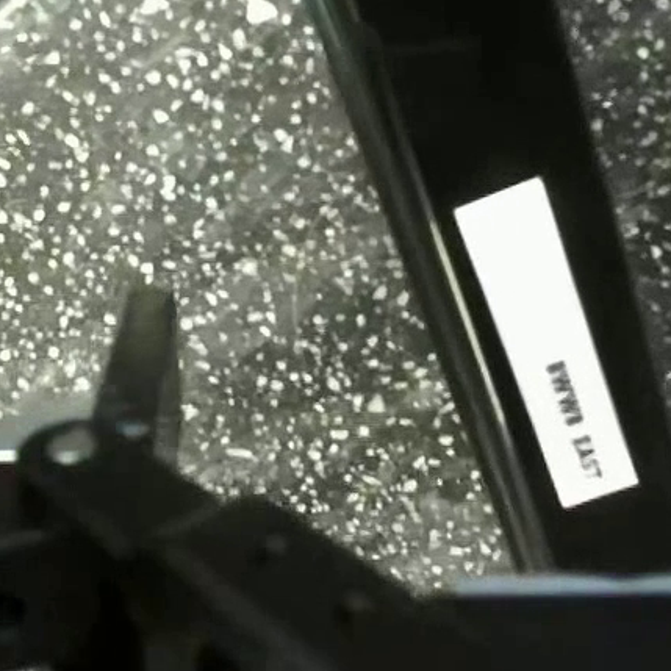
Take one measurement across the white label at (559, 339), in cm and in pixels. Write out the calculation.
Real size ≈ 1.3 cm
Opposite edges: (509, 357), (589, 330)
Size in the image = √((589 - 509)² + (357 - 330)²) = 84 px
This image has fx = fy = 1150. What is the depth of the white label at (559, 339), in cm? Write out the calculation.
Distance = focal length × real size / size in the image = 1150 × 1.3 / 84 = 17.8 cm
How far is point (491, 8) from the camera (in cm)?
15.5
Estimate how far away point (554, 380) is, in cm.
18.2
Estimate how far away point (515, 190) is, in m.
0.167
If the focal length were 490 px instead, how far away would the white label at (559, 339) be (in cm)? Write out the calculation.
Distance = focal length × real size / size in the image = 490 × 1.3 / 84 = 7.6 cm
